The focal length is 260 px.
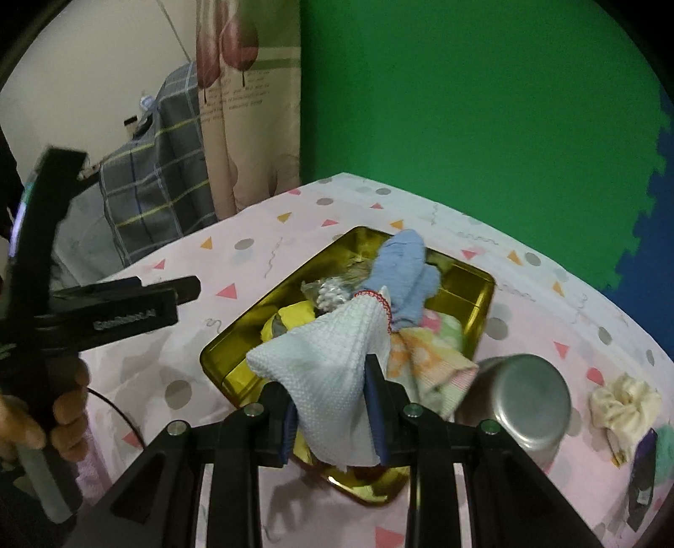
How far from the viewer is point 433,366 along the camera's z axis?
152mm

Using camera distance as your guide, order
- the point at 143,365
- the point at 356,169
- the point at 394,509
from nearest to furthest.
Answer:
1. the point at 394,509
2. the point at 143,365
3. the point at 356,169

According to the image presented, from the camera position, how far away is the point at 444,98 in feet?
1.068

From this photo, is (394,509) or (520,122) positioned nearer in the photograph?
(394,509)

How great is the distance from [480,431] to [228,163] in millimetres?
588

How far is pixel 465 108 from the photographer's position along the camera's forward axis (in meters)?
0.310

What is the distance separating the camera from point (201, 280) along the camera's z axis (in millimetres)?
318

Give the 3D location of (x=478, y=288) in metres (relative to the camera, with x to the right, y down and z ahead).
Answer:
(0.155, -0.003, 0.243)

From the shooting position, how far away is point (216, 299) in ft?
0.949

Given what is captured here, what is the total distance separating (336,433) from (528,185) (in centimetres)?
43.3

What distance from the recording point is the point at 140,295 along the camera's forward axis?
0.332 ft

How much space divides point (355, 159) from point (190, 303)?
1.572 feet

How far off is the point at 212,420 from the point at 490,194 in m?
0.495

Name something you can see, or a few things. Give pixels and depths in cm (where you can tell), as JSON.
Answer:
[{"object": "gold tin box", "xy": [228, 342], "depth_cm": 20.2}, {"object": "white knitted cloth", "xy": [333, 363], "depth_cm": 10.9}, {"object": "yellow cloth", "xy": [295, 321]}, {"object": "blue cloth", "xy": [402, 270], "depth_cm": 23.2}, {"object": "floral cloth", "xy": [426, 354], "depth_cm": 16.1}, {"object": "cream scrunchie", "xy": [624, 405]}]

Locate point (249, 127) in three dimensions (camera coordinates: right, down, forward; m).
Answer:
(-0.166, -0.327, 0.427)

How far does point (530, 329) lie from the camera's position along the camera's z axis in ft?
0.750

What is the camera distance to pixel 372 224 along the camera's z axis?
15.46 inches

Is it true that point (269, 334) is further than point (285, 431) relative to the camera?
Yes
